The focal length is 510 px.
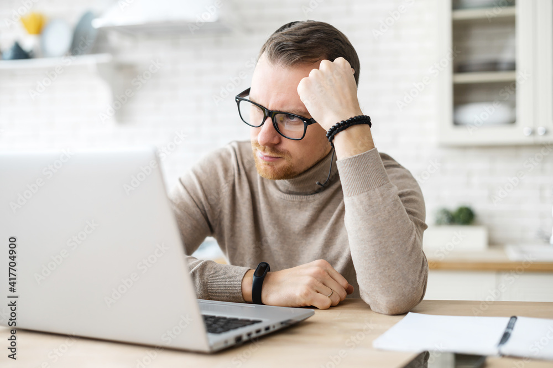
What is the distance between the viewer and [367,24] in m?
3.06

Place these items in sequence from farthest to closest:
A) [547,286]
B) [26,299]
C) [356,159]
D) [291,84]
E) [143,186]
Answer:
[547,286]
[291,84]
[356,159]
[26,299]
[143,186]

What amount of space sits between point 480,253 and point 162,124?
209 cm

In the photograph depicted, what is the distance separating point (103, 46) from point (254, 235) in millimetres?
2384

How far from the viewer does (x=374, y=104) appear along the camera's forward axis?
10.1ft

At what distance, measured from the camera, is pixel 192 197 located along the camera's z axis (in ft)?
4.99

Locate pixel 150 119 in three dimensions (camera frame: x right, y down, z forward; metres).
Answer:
(-0.83, -0.42, 3.33)

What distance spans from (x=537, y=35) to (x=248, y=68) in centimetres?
164

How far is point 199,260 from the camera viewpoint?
4.00ft

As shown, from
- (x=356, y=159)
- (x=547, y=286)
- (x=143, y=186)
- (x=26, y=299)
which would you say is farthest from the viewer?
(x=547, y=286)

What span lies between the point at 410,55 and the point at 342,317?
7.88ft

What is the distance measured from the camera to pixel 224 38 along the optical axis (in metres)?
3.22

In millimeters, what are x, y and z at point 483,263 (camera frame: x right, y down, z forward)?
(1016, 388, 2482)

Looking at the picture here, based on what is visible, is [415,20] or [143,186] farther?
[415,20]

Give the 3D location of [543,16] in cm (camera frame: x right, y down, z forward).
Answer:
(139, -88, 264)

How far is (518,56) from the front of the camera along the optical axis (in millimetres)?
2689

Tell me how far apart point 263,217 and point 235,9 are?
209cm

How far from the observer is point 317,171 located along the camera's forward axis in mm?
1441

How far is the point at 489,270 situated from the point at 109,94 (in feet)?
8.20

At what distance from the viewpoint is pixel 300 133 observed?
1.33m

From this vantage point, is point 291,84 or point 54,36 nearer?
point 291,84

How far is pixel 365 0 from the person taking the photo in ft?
10.1
